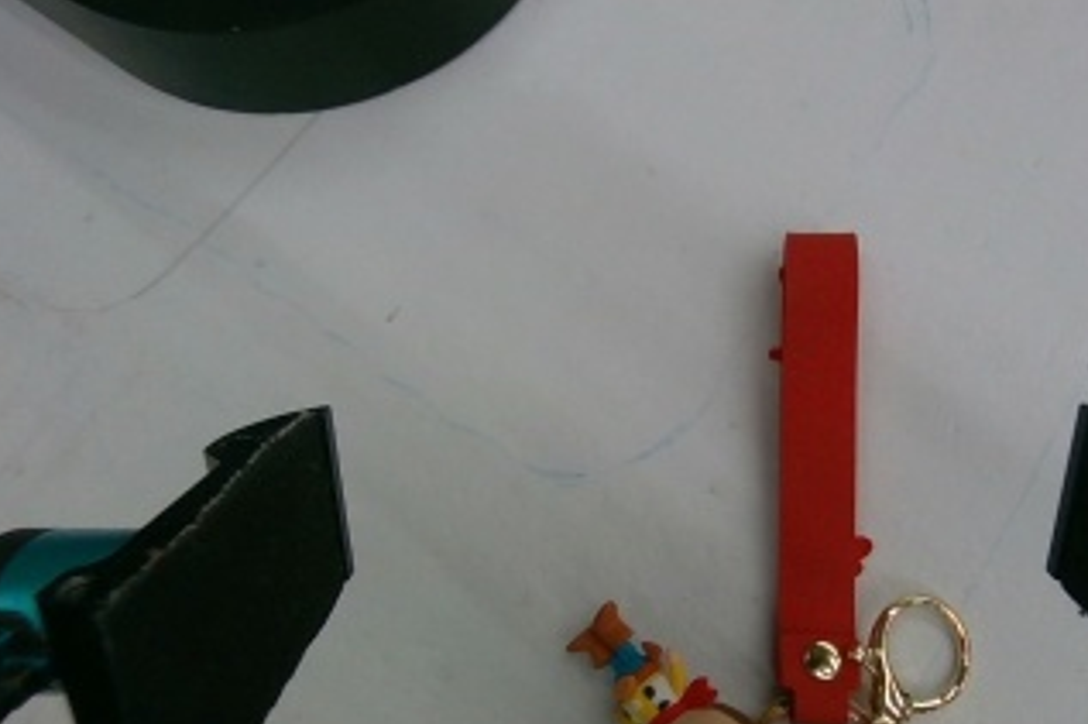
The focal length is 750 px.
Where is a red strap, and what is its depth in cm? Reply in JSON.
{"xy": [822, 550], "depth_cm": 15.9}
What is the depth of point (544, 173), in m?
0.194
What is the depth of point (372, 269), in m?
0.188
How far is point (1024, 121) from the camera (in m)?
0.195
